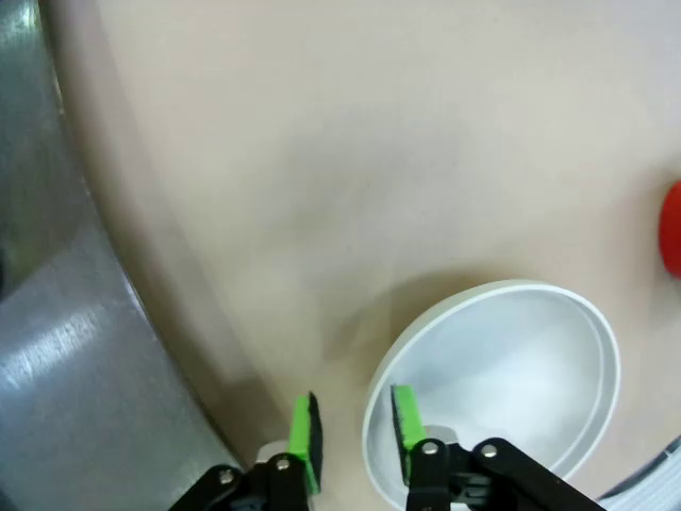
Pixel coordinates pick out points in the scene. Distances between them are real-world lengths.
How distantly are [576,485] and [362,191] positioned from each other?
27.3cm

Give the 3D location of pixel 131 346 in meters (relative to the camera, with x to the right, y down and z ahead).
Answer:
(-0.085, 0.035, 0.146)

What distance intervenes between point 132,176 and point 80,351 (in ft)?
0.266

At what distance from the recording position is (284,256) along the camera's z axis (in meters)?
0.162

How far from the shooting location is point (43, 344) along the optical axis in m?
0.140

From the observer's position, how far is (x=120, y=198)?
14.7 cm

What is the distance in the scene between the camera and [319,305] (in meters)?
0.168

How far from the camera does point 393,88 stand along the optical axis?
153 mm

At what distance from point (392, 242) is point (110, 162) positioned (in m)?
0.129

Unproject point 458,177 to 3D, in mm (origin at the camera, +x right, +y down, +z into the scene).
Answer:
(56, -39, 164)

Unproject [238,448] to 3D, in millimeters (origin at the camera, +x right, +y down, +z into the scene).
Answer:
(-47, 92, 175)

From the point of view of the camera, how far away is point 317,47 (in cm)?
14.7

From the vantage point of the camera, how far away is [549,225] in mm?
174

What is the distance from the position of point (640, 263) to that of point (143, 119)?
28.5cm

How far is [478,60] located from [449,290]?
0.110m

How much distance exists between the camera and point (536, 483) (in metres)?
0.071

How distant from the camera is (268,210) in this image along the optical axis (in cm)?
15.8

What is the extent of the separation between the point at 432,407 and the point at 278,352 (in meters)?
0.073
